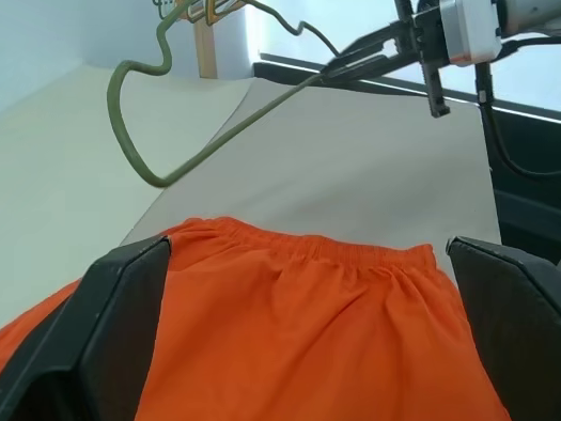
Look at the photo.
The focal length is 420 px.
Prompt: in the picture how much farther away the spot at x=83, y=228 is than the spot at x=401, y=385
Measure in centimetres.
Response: approximately 18.9 centimetres

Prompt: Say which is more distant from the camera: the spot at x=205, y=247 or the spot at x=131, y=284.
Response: the spot at x=205, y=247

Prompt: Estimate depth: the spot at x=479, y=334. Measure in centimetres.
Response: approximately 9.1 centimetres

